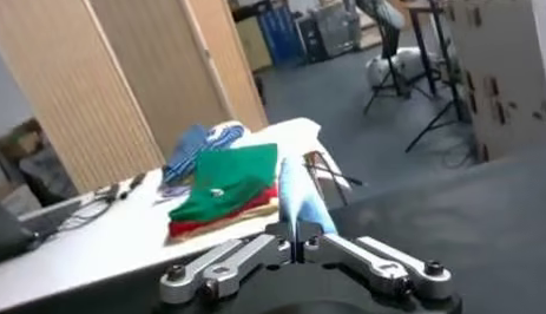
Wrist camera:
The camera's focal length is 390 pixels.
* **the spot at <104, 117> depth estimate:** 2049 millimetres
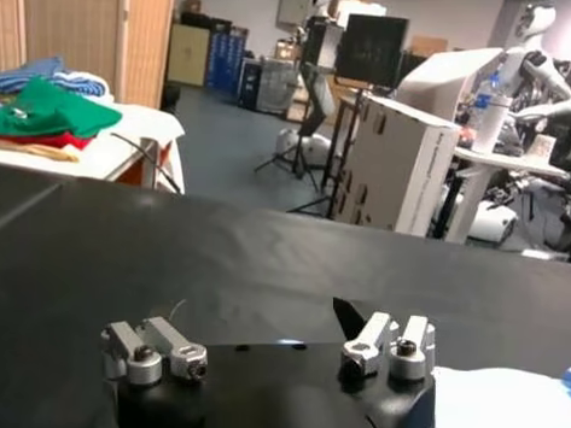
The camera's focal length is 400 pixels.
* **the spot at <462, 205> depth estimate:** 1592 millimetres
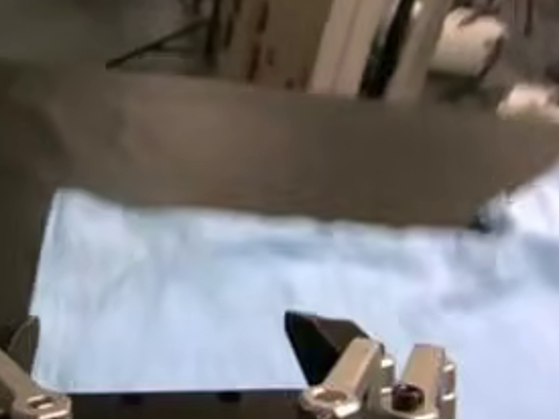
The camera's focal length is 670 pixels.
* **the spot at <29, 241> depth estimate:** 387 millimetres
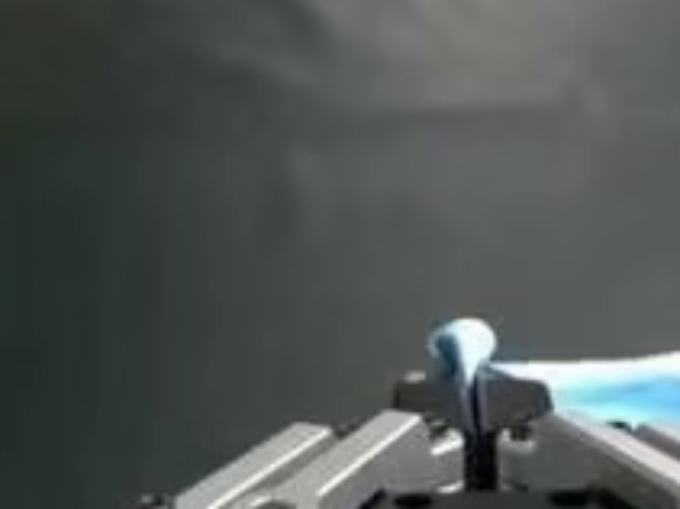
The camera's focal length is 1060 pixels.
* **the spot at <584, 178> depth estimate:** 363 millimetres
